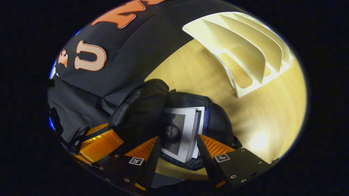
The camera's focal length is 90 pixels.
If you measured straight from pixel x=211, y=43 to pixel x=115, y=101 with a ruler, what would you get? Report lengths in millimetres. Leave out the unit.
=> 920
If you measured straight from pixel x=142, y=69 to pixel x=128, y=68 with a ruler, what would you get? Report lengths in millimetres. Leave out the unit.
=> 109
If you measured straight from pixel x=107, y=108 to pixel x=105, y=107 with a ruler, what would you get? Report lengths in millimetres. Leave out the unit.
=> 22
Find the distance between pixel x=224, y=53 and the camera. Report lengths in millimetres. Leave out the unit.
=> 233
